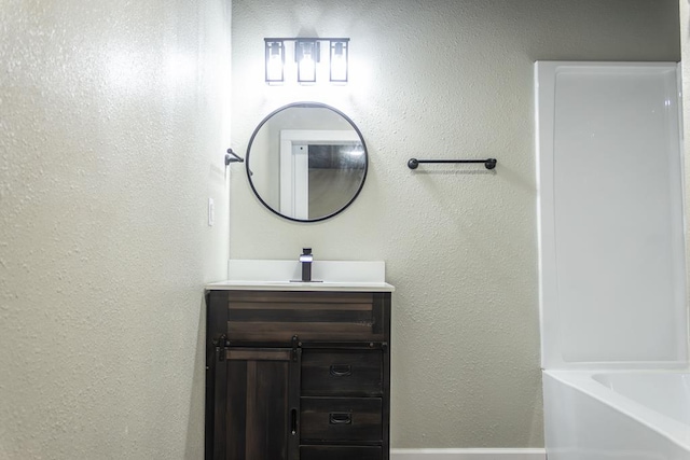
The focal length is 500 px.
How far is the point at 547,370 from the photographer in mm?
2471

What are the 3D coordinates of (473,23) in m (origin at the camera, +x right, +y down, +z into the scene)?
(0.67, -1.07, 2.60)

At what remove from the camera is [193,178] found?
1883 mm

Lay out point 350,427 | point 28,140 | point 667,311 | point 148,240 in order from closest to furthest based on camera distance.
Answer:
point 28,140
point 148,240
point 350,427
point 667,311

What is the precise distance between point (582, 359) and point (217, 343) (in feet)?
5.78

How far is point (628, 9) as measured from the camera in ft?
8.54

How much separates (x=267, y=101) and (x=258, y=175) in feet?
1.26

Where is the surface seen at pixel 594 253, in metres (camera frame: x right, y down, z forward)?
(1.26, 0.12, 2.53)

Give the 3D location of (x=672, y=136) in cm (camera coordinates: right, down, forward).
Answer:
(165, -47, 254)

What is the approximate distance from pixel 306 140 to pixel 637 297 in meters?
1.85

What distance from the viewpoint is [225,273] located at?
2.52 metres

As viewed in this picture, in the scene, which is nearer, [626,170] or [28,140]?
[28,140]

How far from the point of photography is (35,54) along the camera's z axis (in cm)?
84

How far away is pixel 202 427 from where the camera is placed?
2.01 meters

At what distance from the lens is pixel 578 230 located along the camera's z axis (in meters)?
2.54

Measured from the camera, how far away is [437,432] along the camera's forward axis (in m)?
2.49

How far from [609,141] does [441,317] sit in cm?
124

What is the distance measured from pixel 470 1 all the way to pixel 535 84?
0.55 metres

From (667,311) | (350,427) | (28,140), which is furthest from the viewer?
(667,311)

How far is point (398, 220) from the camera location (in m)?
2.56

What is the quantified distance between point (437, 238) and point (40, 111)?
1969 millimetres

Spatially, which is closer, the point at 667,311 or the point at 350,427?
the point at 350,427

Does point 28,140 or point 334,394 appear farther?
point 334,394
